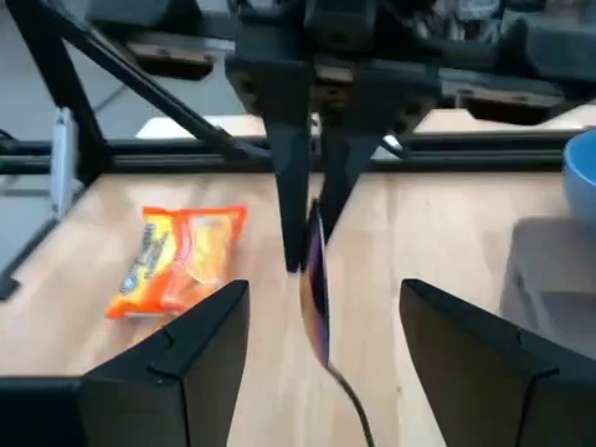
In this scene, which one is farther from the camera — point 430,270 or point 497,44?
point 430,270

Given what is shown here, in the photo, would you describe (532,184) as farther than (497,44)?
Yes

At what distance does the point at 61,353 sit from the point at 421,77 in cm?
38.0

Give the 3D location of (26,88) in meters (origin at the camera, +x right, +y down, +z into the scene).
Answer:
(-2.008, -0.996, 2.871)

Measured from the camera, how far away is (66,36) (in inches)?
18.45

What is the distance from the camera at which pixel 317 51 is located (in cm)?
15.0

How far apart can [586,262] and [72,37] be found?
0.594 metres

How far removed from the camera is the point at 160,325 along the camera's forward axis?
0.372 meters

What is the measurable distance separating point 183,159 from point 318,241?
1.572ft

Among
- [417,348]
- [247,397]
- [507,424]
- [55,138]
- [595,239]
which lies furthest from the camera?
[55,138]

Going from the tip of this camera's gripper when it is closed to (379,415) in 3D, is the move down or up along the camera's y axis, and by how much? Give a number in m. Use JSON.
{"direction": "down", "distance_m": 0.122}

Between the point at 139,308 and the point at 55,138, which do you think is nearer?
the point at 139,308

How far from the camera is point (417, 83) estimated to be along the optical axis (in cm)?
13.1

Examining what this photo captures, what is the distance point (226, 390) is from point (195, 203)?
18.07 inches

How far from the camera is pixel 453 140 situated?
1.800 ft

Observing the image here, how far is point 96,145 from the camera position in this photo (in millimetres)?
569

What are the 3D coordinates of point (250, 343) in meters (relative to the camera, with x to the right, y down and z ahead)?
(-0.042, 0.105, 0.350)

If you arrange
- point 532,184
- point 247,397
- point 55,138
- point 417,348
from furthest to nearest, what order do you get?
1. point 55,138
2. point 532,184
3. point 247,397
4. point 417,348

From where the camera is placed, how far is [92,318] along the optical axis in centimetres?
38.5

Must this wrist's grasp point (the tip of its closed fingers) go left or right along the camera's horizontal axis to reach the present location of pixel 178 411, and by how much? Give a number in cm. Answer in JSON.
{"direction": "left", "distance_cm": 2.4}

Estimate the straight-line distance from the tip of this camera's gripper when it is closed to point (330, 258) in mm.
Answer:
314

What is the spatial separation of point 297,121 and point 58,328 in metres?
0.359

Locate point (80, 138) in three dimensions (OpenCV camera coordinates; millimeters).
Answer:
(-309, -120, 554)

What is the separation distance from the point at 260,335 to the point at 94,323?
165 mm

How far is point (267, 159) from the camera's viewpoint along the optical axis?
54.7 centimetres

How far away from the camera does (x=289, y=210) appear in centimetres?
14.9

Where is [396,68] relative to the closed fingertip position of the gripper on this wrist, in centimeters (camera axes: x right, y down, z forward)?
(2.8, -7.5, 3.5)
